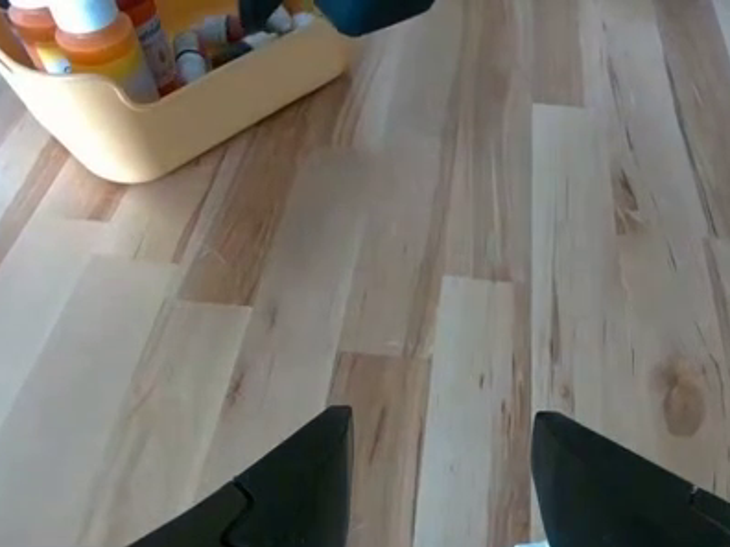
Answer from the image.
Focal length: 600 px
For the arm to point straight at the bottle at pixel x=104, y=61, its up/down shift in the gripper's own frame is 8 cm up.
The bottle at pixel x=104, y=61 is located 26 cm from the end effector's fingertips.
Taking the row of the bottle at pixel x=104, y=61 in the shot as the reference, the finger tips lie below it.
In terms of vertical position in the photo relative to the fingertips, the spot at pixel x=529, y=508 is further down.
